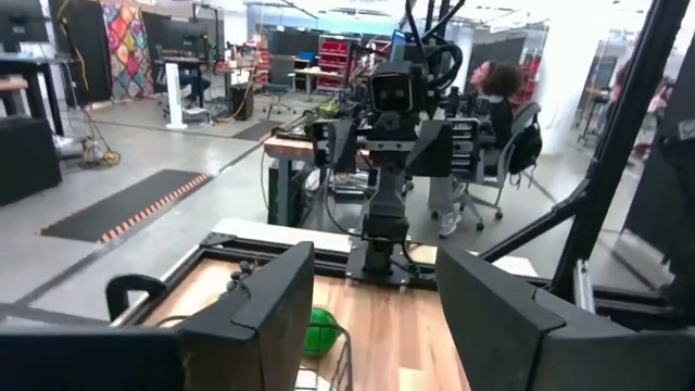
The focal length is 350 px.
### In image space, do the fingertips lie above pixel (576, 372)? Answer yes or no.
Yes.

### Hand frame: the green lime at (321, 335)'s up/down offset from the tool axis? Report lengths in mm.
Shift 305 mm down to line up.

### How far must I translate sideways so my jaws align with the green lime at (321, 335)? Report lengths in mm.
Probably 52 mm left.

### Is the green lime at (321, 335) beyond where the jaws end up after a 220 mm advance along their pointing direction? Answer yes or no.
Yes.

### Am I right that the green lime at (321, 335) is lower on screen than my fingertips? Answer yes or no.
Yes.

